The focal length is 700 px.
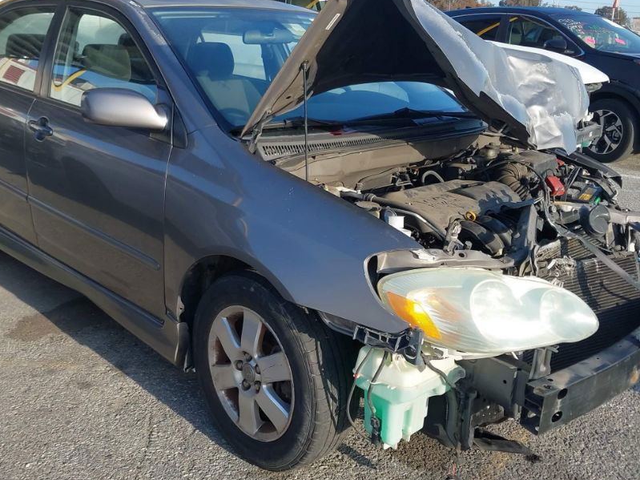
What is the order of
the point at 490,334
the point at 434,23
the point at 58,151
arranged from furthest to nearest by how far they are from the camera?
the point at 58,151
the point at 434,23
the point at 490,334

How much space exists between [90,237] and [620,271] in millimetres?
2381

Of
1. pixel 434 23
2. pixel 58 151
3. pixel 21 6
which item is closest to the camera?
pixel 434 23

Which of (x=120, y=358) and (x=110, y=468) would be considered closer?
(x=110, y=468)

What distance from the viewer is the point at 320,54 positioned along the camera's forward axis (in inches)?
108

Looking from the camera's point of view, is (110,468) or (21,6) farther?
(21,6)

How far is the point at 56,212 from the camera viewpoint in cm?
354

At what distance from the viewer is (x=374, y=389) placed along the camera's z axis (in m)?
2.32

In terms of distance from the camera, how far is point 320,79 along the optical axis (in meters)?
2.93

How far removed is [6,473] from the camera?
8.85 ft

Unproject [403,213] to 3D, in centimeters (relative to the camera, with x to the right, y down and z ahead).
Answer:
(31, -10, 259)

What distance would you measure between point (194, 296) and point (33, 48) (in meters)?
1.97

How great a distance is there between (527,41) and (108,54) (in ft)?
22.1

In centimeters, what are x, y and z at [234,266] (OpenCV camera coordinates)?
(-34, 11, 278)

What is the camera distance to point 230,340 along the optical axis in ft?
8.86

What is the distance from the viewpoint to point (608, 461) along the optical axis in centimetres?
287

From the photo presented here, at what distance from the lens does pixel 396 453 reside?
2890 millimetres

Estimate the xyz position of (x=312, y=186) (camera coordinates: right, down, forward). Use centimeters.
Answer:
(-3, -20, 254)

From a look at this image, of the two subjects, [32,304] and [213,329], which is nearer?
[213,329]

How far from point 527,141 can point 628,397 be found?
131 centimetres

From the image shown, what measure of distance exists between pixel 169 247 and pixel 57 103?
122cm

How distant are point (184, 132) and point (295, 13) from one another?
1448 mm

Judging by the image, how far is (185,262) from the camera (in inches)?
110
